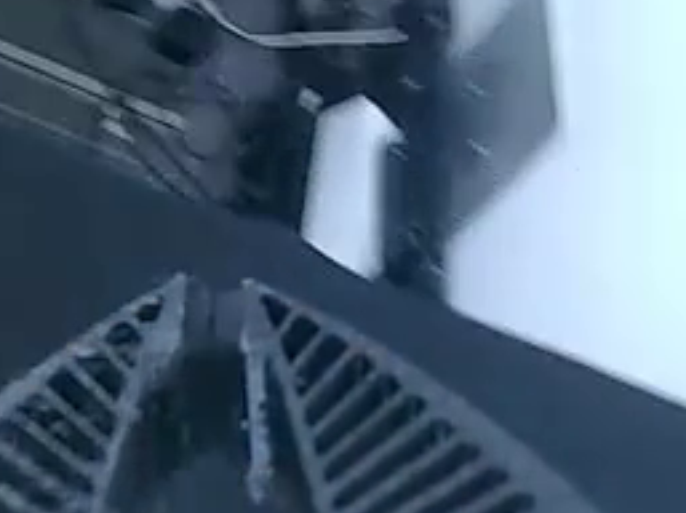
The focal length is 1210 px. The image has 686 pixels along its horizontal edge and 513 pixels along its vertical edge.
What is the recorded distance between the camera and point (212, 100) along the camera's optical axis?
5.230ft

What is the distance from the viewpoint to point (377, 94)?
1562mm

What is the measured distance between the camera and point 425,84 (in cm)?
152.6

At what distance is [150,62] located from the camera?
1.574 metres

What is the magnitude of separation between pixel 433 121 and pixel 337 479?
1395 mm

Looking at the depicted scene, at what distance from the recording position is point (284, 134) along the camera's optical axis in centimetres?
157.8

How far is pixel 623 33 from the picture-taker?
47.22 inches

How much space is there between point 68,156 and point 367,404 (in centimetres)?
35.1

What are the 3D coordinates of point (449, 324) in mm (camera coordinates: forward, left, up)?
(487, -42, -27)

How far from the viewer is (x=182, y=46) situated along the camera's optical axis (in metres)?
1.613

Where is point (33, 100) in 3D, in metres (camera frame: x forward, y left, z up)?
(1.455, 0.377, 0.189)

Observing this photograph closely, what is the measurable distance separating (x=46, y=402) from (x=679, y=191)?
39.15 inches

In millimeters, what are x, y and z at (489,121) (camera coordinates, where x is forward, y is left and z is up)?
(1374, -167, 153)

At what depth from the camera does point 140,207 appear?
1.468 ft

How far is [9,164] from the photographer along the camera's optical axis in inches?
16.87

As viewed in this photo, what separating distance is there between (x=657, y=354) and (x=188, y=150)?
72.3 centimetres

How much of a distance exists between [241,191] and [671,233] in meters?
0.610
